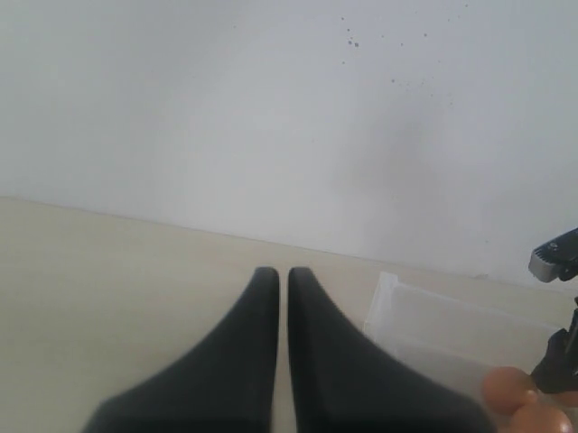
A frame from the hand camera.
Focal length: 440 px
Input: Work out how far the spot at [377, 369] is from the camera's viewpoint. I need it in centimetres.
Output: roughly 6.9 cm
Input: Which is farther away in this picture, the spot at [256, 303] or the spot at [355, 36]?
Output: the spot at [355, 36]
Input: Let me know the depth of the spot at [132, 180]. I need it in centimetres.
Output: roughly 62.4 cm
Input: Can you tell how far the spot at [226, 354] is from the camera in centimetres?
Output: roughly 7.3 cm
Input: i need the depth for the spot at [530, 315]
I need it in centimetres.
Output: roughly 55.4 cm
